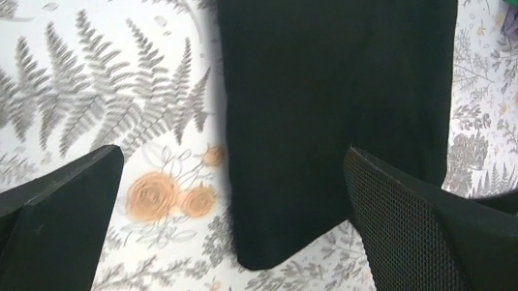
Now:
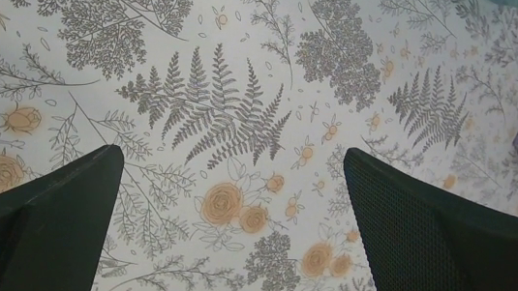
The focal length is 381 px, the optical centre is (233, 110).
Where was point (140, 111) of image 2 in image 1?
out of view
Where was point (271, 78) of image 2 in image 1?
[170, 36]
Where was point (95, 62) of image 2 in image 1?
out of view
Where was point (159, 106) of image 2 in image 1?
[23, 113]
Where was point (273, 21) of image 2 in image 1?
out of view
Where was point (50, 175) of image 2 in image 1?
on the gripper
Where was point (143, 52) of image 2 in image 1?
out of view
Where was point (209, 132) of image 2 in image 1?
[106, 124]
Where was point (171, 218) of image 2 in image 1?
hidden
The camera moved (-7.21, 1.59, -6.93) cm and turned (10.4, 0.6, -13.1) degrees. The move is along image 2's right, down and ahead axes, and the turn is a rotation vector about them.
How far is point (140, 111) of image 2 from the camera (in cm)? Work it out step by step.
Same point in image 1: out of view, so can't triangulate
Estimated depth ≈ 28.6 cm
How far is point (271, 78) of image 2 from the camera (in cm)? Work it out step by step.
Same point in image 1: (170, 36)
Lens distortion: small
Without the rotation = (170, 36) rotated by (-10.4, -0.6, 13.1) degrees = (178, 93)
Shift in x = 178 - 271 = -93 px
Pixels from centre = 178 - 233 = -55 px
Depth = (focal length · move right - pixels from centre · move ahead) / shift = (381 · (-7.21) - (-55) · (-6.93)) / (-93) = (-2747.01 - 381.15) / (-93) = -3128.16 / (-93) = 33.6 cm
